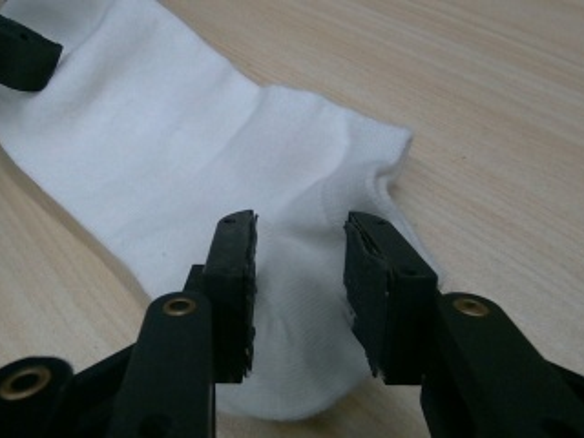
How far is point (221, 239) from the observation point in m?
0.079

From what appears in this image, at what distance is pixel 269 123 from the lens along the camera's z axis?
125 millimetres

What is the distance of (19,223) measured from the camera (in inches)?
5.40

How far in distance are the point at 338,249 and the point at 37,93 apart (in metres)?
0.129

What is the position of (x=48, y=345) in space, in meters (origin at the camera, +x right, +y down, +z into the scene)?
(-0.075, 0.039, 0.116)

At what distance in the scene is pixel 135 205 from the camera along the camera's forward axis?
0.122 m

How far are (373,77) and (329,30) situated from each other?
0.033m

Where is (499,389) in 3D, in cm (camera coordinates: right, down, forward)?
(2.6, 2.2, 5.2)

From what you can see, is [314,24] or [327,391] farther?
[314,24]

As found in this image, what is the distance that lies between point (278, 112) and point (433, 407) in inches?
3.60

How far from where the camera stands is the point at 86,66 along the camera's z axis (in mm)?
146

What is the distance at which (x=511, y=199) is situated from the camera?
129mm

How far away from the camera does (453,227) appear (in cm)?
12.6

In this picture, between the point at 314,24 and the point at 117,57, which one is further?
the point at 314,24

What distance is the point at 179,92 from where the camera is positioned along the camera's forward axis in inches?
5.67

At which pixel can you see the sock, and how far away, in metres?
[181,137], 0.135 metres

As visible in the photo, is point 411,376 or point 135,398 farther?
point 411,376

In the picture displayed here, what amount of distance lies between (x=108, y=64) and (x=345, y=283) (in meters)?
0.125
